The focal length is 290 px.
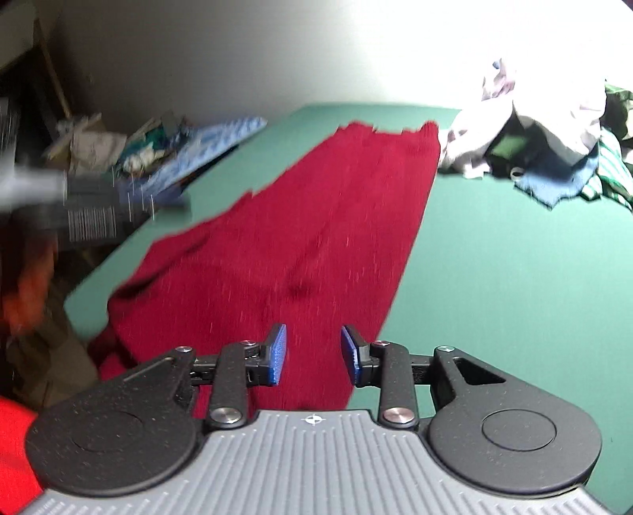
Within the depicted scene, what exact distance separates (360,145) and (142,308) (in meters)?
0.391

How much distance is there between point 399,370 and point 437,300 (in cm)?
18.3

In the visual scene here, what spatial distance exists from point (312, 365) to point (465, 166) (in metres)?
0.337

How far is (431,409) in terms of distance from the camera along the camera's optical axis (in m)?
0.169

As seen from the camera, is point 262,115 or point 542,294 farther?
point 262,115

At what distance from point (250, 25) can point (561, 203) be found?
0.867 metres

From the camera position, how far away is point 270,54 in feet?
2.264

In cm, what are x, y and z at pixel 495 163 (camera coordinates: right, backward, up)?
(26.2, -35.0, 13.8)

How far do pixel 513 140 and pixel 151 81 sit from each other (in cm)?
129.5

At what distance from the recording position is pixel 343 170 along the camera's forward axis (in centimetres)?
39.9

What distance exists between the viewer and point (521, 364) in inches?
7.00

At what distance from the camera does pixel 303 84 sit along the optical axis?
727 millimetres

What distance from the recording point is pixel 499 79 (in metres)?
0.323

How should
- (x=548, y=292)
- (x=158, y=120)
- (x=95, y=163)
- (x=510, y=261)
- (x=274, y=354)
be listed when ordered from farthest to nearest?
(x=95, y=163) → (x=158, y=120) → (x=510, y=261) → (x=548, y=292) → (x=274, y=354)

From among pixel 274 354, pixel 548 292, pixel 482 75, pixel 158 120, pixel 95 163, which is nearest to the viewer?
pixel 274 354

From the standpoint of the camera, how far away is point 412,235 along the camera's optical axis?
0.914 ft

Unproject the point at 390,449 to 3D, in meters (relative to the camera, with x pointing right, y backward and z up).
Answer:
(0.014, -0.046, -0.036)

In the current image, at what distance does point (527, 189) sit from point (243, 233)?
378mm

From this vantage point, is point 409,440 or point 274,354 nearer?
point 409,440

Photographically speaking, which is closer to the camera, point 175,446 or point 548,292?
point 175,446

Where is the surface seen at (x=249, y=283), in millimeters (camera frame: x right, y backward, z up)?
(-59, -267, -23)

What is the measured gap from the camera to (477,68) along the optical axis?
486 millimetres

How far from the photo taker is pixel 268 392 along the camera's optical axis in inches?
7.65
